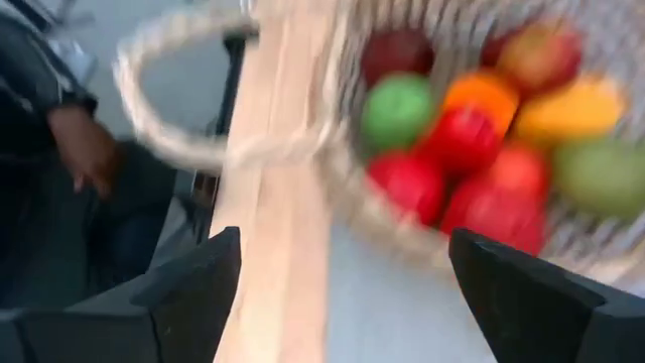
Operator: Can u tell how long the red fruit seen at (410, 180) is
Robot: 62 millimeters.
Operator: Give me the width of the red apple seen at (462, 144), please.
Robot: 53 millimeters.
Operator: how far away is the red fruit seen at (410, 180) from the camera in this shot
Robot: 249 millimeters.
Operator: quick check: the red apple seen at (462, 144) or the basket closer to cam?
Robot: The red apple.
